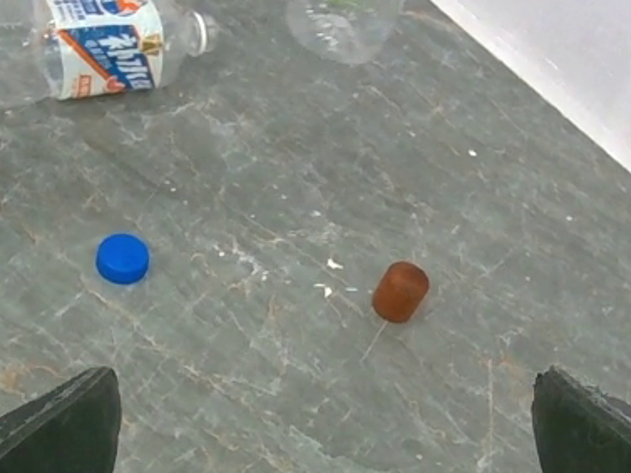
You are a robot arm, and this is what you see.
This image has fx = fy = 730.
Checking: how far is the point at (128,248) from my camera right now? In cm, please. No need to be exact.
43

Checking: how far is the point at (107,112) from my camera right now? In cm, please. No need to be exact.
52

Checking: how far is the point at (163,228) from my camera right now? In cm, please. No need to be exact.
46

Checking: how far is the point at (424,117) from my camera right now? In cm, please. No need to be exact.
64

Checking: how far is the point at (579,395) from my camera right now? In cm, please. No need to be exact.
12

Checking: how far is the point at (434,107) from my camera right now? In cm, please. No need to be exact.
65

